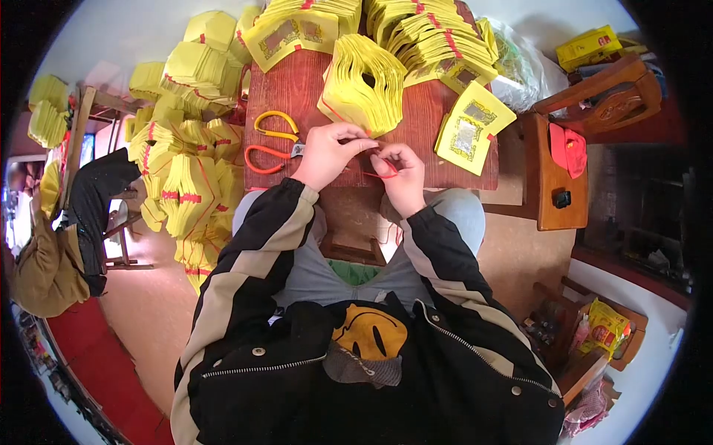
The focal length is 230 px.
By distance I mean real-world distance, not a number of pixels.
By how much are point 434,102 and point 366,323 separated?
479mm

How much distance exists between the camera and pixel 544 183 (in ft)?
1.75

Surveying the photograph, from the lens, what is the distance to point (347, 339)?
1.024ft

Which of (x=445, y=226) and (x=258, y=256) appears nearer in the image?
(x=258, y=256)

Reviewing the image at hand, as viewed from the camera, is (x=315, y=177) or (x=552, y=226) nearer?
(x=315, y=177)

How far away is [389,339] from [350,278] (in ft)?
1.20

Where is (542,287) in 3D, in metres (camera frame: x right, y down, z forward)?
(1.237, 0.405, 1.030)

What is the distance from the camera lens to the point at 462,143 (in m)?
0.46

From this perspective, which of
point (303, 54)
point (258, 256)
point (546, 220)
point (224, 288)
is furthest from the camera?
point (546, 220)

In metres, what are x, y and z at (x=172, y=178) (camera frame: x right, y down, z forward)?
(-0.394, -0.104, 0.385)

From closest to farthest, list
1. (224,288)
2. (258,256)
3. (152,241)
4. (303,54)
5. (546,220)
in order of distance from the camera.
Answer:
1. (224,288)
2. (258,256)
3. (303,54)
4. (546,220)
5. (152,241)

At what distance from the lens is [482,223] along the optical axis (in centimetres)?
42.5

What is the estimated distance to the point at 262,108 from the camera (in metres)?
0.42

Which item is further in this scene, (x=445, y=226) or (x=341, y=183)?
(x=341, y=183)

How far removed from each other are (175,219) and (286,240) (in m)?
0.30

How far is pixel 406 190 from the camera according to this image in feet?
1.21

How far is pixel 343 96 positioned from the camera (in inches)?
12.46

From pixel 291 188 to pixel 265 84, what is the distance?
11.19 inches

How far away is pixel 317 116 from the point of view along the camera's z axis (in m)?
0.43

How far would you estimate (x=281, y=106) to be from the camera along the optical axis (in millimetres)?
425

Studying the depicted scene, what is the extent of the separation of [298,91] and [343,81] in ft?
0.53

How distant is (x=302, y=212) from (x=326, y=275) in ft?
0.62

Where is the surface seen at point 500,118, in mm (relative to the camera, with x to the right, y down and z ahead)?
(342, -241, 390)
